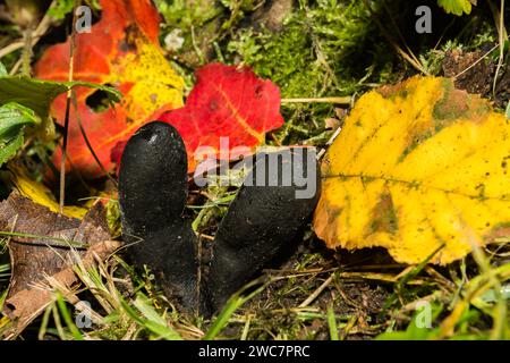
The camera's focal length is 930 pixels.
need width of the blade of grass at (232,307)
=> 0.1 inches
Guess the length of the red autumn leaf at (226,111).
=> 2.3 inches
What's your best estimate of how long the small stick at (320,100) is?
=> 0.9 inches
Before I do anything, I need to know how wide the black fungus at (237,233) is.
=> 2.0 inches
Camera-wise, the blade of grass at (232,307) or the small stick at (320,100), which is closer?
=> the blade of grass
